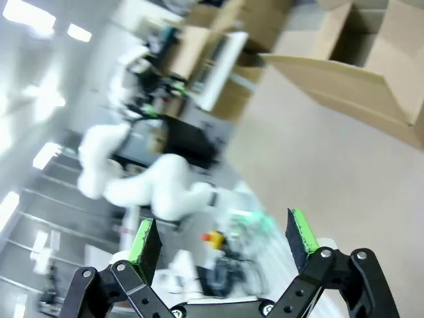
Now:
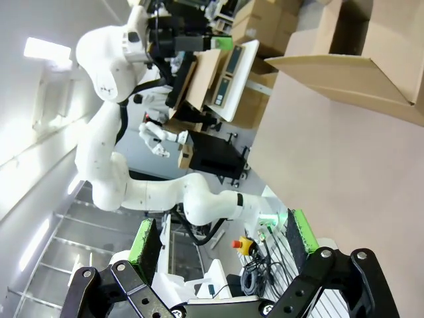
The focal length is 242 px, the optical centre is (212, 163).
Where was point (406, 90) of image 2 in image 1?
[408, 111]
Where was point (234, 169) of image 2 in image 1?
[206, 158]
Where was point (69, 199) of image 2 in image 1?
[36, 175]
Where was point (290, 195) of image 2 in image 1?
[267, 194]
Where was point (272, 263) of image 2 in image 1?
[244, 259]
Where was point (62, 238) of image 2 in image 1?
[31, 214]
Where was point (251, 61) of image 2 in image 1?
[236, 52]
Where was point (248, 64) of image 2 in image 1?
[233, 55]
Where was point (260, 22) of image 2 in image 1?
[250, 15]
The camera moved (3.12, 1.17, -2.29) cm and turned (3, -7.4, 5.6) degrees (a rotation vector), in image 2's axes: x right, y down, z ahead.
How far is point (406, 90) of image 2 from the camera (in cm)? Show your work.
In image 1: (408, 111)
Lens distortion: too large to triangulate
Estimated depth ~ 27.8 cm
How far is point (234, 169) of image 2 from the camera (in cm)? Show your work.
In image 1: (206, 158)
Lens distortion: small
With the camera's turn undone = (206, 158) rotated by (-3, 7.4, -5.6) degrees = (237, 170)
Parallax in x = 237 - 234 = 3 px, too small to triangulate
Estimated depth ~ 299.6 cm
